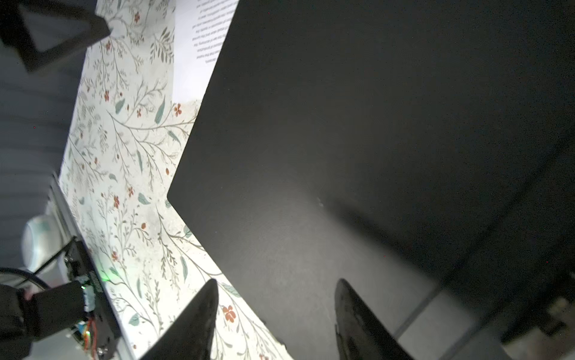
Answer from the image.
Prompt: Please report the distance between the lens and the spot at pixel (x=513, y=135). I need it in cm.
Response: 9.6

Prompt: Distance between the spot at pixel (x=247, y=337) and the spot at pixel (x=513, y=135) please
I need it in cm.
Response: 22.2

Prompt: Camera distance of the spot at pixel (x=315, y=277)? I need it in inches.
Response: 5.7

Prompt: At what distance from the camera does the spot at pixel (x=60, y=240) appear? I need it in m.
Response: 0.414

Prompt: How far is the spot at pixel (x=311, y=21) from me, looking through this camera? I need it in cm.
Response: 15.0

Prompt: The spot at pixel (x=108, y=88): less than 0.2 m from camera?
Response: no

